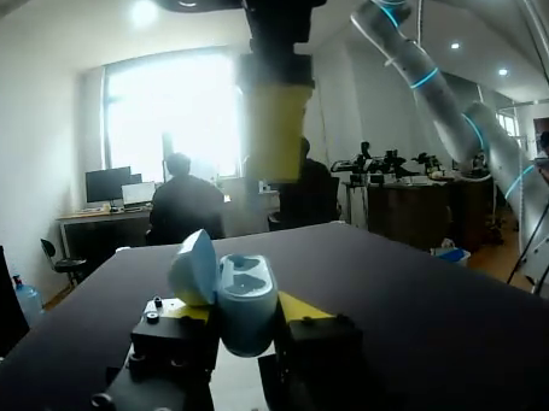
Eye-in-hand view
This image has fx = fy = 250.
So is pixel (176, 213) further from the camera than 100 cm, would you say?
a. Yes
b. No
a.

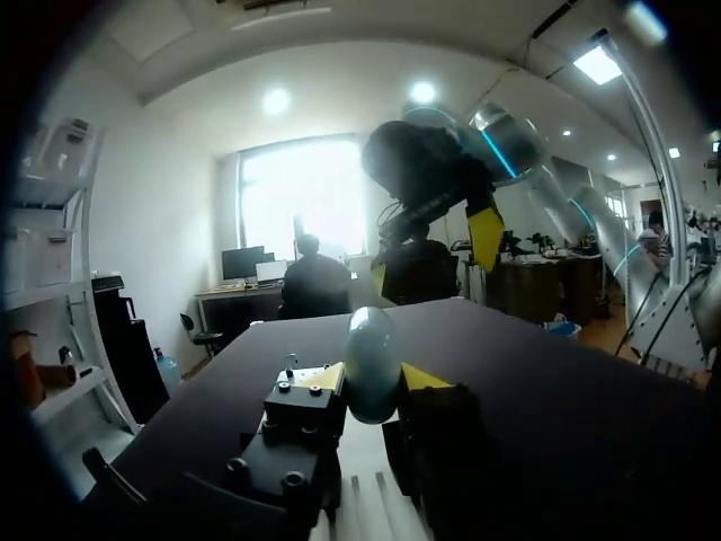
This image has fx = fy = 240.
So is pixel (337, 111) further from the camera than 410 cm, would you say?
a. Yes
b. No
b.

